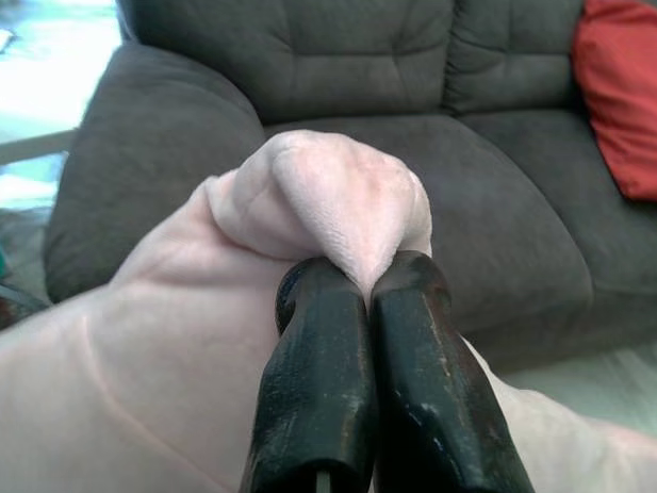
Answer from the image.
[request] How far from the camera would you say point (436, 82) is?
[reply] Around 95.9 centimeters
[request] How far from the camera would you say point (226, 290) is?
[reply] Around 12.1 centimeters
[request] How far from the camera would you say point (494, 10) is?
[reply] Around 93.2 centimeters
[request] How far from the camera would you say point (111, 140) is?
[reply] Around 50.5 centimeters
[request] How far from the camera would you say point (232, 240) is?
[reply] Around 12.2 centimeters
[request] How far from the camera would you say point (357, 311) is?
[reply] Around 7.1 centimeters
